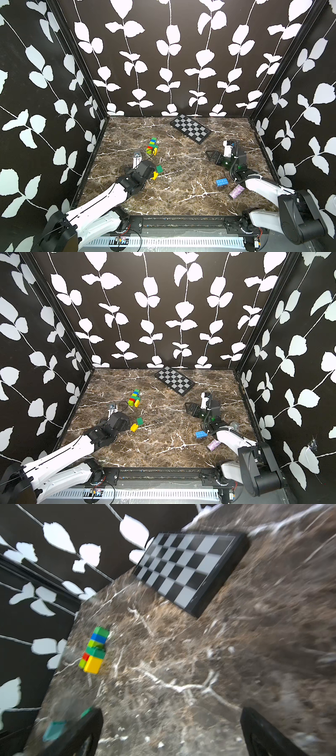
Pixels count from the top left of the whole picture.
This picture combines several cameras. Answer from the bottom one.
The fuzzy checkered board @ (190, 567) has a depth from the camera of 265 mm.
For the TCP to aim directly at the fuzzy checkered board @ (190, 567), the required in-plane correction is 37 mm to the right and 72 mm up.
